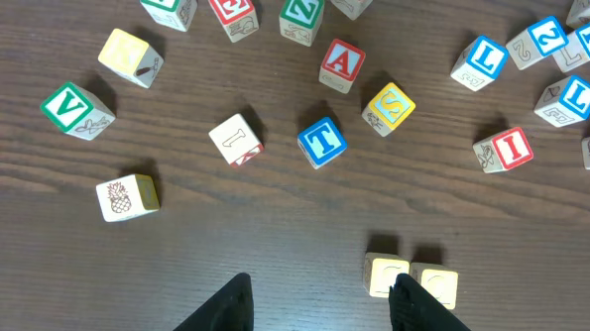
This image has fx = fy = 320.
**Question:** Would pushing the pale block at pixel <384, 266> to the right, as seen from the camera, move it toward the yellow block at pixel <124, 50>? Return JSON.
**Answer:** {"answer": "no"}

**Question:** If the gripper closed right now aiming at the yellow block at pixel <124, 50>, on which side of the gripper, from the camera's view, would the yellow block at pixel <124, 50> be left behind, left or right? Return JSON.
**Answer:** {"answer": "left"}

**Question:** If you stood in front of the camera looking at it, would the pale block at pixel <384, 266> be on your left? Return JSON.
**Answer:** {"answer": "yes"}

